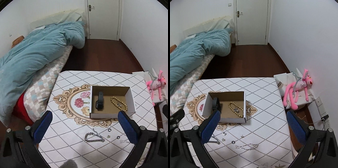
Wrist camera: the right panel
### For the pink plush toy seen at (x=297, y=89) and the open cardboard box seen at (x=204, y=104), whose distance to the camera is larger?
The pink plush toy.

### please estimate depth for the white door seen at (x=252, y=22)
161.3 centimetres.

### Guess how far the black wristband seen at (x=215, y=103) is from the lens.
31.1 centimetres.

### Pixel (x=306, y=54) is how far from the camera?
69.9 centimetres.

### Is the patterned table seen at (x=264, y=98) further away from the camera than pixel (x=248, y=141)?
Yes.

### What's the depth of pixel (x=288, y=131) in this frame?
27.9 centimetres.

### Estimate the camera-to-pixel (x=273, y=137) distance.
26.5 centimetres.

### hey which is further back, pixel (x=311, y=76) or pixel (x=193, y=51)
Pixel (x=311, y=76).

